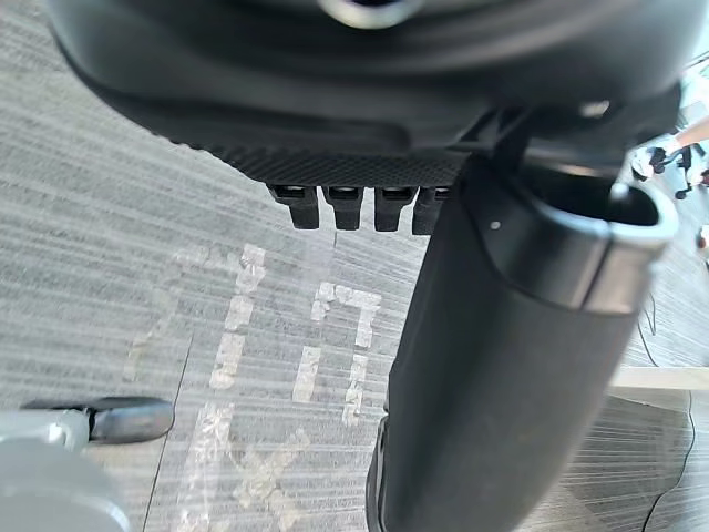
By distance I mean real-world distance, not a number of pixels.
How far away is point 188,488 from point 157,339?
9.86 inches

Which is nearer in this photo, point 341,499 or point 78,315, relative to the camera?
point 78,315

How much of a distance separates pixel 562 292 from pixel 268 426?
679 millimetres

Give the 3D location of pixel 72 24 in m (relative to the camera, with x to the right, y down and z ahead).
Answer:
(-0.035, -0.030, 0.038)

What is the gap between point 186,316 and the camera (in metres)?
0.572

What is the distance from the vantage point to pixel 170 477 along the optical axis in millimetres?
529

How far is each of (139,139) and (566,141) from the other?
71.5 cm

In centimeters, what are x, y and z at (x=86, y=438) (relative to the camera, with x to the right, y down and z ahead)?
(-41.1, 23.0, 47.5)

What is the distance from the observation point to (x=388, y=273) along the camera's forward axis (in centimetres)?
84.1

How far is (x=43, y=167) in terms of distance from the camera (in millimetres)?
498

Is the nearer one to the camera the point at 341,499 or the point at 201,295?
the point at 201,295

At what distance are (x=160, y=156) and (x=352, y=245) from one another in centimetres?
41.2

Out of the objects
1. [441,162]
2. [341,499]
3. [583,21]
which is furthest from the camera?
[341,499]

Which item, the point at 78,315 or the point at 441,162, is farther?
the point at 78,315

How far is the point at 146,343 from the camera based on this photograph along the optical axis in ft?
1.757

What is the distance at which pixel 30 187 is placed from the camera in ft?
1.592

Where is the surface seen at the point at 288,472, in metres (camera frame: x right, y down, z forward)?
(-0.155, 0.369, 0.634)

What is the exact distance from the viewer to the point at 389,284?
2.748ft

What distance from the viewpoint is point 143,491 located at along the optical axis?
0.506m

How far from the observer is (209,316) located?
592mm

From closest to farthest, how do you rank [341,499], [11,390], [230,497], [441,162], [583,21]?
[583,21]
[441,162]
[11,390]
[230,497]
[341,499]

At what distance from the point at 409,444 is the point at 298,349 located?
25.20 inches

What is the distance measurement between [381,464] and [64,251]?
2.071ft
